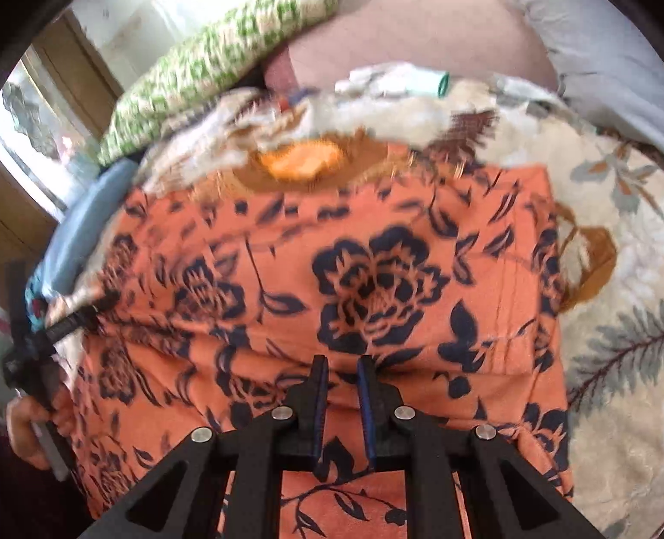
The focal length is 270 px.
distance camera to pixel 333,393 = 119 mm
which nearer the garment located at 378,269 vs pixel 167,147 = the garment located at 378,269
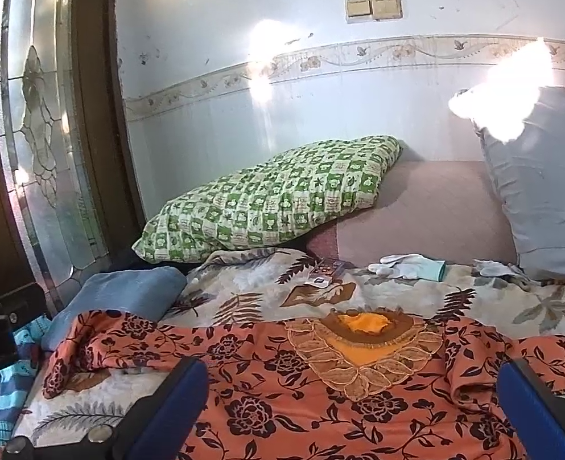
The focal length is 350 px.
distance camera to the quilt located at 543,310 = 496 mm
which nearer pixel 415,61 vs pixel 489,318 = pixel 489,318
